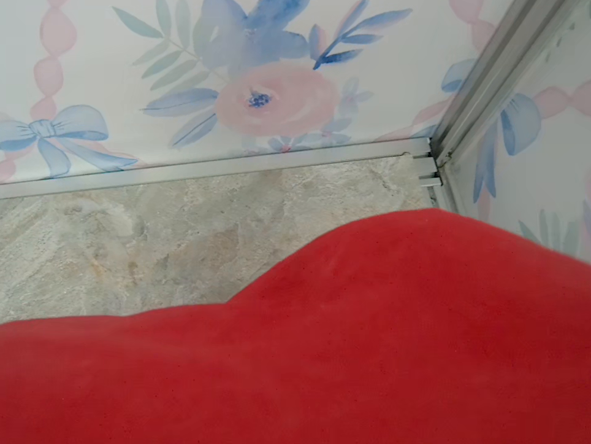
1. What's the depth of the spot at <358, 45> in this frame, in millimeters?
430 mm
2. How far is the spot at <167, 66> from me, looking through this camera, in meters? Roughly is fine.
0.41 m
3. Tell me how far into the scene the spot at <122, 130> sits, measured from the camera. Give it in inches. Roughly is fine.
19 in
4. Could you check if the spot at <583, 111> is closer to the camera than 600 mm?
Yep
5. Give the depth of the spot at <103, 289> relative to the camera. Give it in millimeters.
461 mm
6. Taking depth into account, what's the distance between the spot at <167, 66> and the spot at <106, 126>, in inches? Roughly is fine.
5 in
